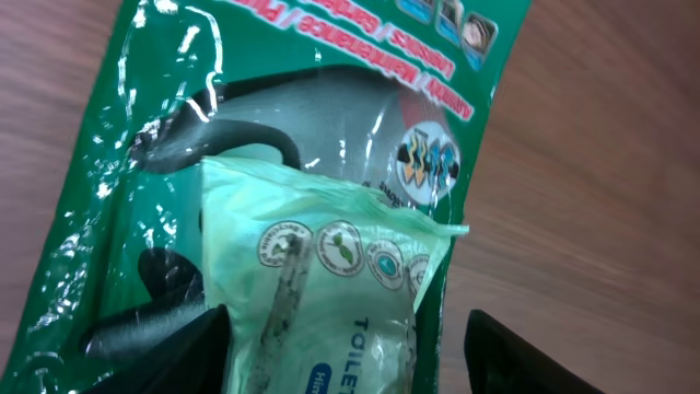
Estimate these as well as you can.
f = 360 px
pixel (432, 256) camera distance: 4.5 inches
pixel (83, 261) depth estimate: 3.8 inches
distance between pixel (321, 241) and pixel (61, 23): 3.8 inches
depth reading for pixel (61, 23): 4.0 inches
pixel (306, 266) → pixel (83, 261) length: 2.4 inches
pixel (232, 299) observed depth: 3.7 inches
sensor-to-pixel (321, 241) distance: 3.9 inches
